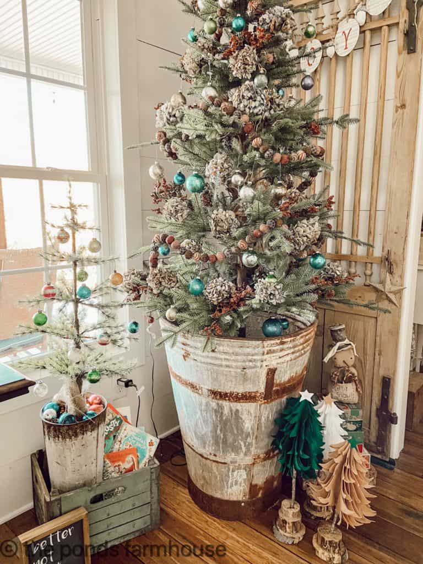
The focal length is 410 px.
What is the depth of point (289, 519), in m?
1.597
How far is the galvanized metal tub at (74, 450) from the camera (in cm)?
148.3
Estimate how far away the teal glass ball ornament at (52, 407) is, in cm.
154.9
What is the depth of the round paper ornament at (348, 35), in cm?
206.8
